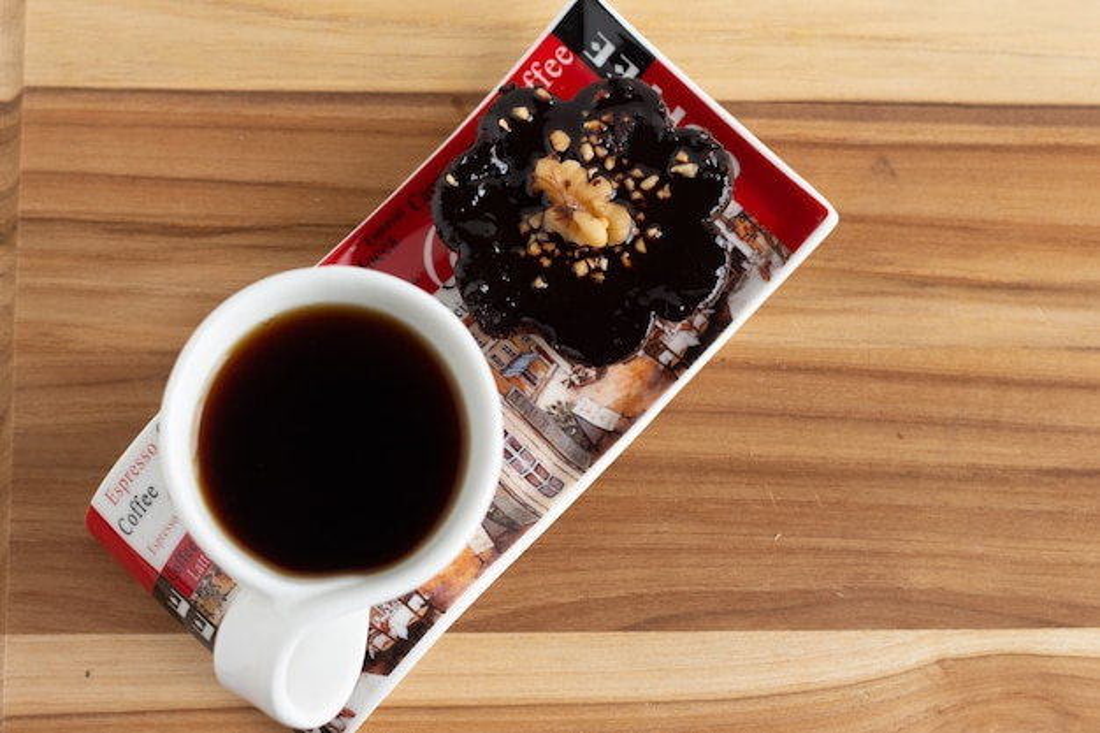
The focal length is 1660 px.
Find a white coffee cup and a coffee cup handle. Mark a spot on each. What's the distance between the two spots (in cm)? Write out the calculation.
White coffee cup: at (327, 610), depth ≈ 40.2 cm
Coffee cup handle: at (290, 658), depth ≈ 40.8 cm
Difference in the image plane ≈ 1.6 cm
Depth difference = 40.8 − 40.2 = 0.6 cm
Distance = √(difference in the image plane² + depth difference²) = √(1.6² + 0.6²) = 1.7 cm
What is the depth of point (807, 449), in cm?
49.2
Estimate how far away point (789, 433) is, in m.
0.491
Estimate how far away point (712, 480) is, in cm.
49.0
